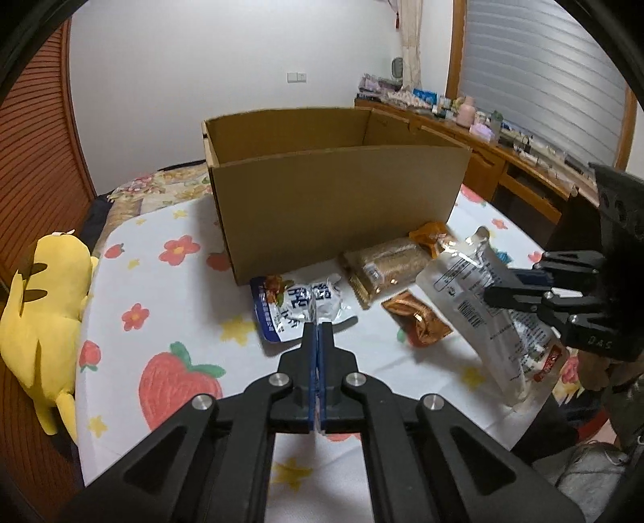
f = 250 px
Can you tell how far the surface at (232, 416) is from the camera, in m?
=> about 0.06 meters
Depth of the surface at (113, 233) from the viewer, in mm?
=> about 287 millimeters
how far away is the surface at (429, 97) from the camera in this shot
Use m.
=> about 1.50 meters
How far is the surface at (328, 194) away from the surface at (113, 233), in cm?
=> about 35 centimeters
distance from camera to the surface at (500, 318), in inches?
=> about 6 inches
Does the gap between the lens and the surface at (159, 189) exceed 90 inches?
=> no
